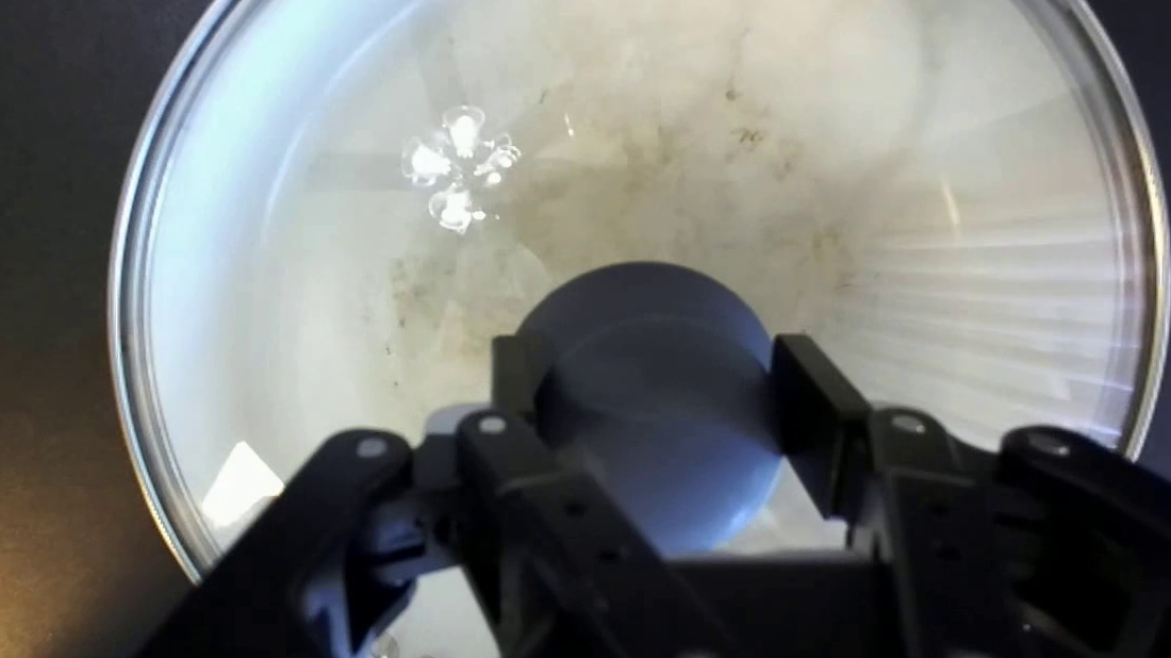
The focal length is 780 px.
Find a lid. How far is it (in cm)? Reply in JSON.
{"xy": [808, 110], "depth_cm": 23.5}
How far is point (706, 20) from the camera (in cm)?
23.4
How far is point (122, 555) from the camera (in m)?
0.31
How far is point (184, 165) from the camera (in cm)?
20.2
